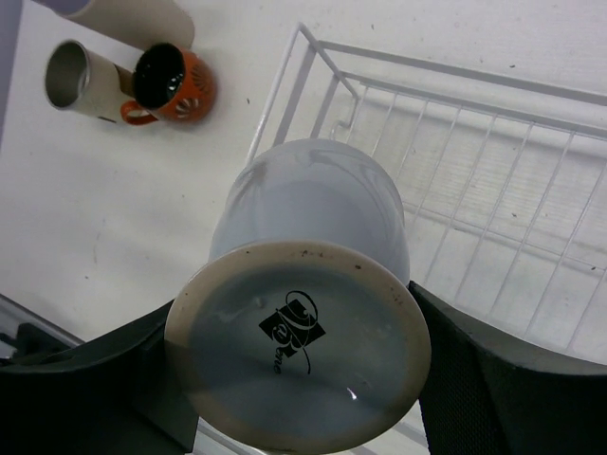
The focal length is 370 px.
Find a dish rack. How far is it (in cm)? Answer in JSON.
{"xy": [494, 158], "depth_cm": 31.5}
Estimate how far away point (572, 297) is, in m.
0.292
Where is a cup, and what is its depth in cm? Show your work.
Pixel: (186, 90)
Edge pixels: (133, 78), (212, 105)
Size in pixels = √((212 − 133)² + (105 − 78)²) = 83 px
True size ≈ 8.8 cm
Distance from the camera = focal length × true size ÷ size in pixels = 370 × 8.8 ÷ 83 = 39.2 cm
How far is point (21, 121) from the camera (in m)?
0.572
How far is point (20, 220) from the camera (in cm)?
56.9
